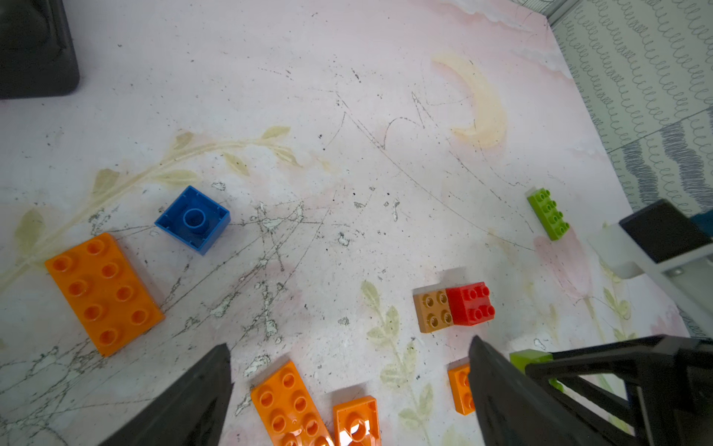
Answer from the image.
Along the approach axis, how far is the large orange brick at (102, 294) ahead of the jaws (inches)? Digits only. 2.0
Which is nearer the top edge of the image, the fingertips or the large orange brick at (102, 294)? the large orange brick at (102, 294)
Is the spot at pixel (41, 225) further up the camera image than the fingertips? yes
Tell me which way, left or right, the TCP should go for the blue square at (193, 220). left
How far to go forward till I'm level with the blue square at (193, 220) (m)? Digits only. 0.095
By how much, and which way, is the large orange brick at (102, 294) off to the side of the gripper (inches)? left by 5.8
